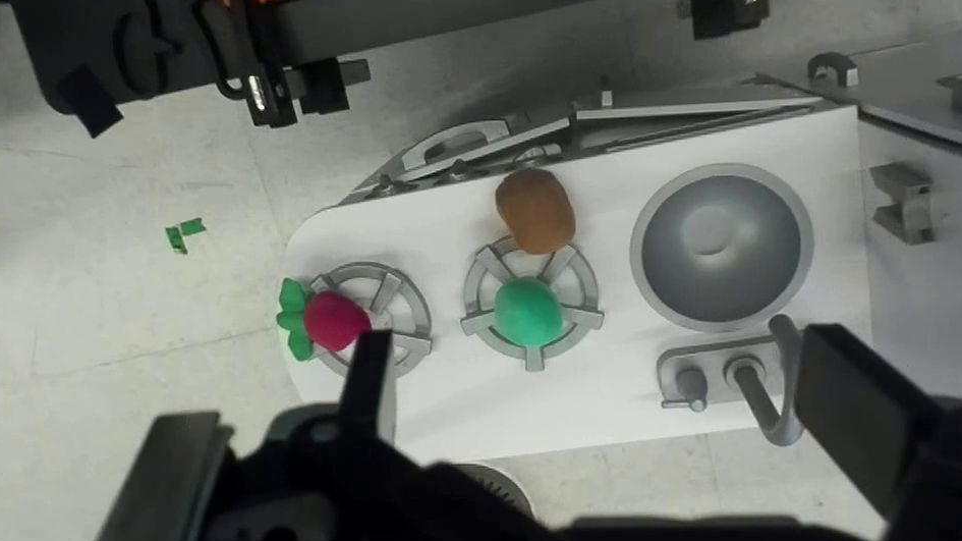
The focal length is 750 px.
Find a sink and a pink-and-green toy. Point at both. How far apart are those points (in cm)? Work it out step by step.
Sink: at (642, 246), depth ≈ 69.3 cm
Pink-and-green toy: at (335, 320), depth ≈ 72.3 cm
Difference across the image ≈ 29.9 cm
Depth difference = 72.3 - 69.3 = 3.0 cm
Distance = √(difference across the image² + depth difference²) = √(29.9² + 3.0²) = 30.1 cm
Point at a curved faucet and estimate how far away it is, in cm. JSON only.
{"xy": [762, 398], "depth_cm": 63.6}
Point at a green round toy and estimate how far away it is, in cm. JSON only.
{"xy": [529, 314], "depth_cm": 65.3}
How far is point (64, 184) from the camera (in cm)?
130.9
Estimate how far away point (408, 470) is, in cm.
10.5
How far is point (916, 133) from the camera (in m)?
0.543
